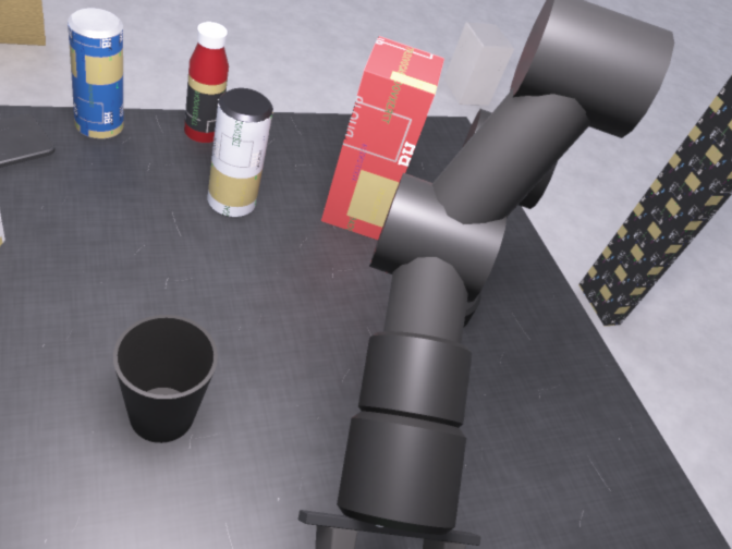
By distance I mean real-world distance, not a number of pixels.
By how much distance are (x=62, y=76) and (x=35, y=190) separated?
1558mm

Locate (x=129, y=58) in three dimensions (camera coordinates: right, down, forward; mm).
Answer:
(-764, -696, 2197)

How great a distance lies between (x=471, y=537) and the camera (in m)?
0.428

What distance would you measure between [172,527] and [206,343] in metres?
0.139

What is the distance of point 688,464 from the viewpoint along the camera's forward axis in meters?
1.676

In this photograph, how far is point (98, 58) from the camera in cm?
69.3

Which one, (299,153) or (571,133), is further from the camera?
(299,153)

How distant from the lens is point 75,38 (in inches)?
26.77

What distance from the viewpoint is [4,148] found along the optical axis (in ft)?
2.341

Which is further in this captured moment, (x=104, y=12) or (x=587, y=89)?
(x=104, y=12)

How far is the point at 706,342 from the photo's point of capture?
1.984 m

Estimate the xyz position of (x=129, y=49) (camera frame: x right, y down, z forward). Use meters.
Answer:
(-0.775, -0.735, 2.228)

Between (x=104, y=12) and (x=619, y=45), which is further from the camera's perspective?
(x=104, y=12)

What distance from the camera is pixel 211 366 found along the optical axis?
1.680ft

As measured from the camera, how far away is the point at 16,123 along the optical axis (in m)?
0.743

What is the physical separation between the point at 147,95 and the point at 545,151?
6.281 feet

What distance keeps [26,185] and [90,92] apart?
0.119 m
